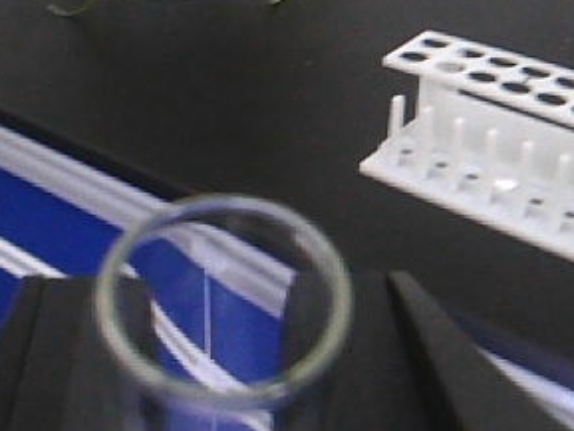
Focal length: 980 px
Determine whether pixel (102, 324) or pixel (104, 90) is closer to the camera.
Pixel (102, 324).
Is pixel (392, 149) farther from the camera than pixel (521, 376), or is it the other way around?
Pixel (392, 149).
Please tell me the depth of pixel (302, 143) as seen from the camera.
86.8 centimeters.
distance from camera to pixel (285, 261)?
11.2 centimeters.
What's the camera's distance to pixel (118, 6)?
110.8 centimeters.
How far does pixel (392, 149) sit from pixel (285, 261)?
73.9 centimeters.
Work out how far pixel (118, 6) is from pixel (521, 376).
65.1 centimeters.
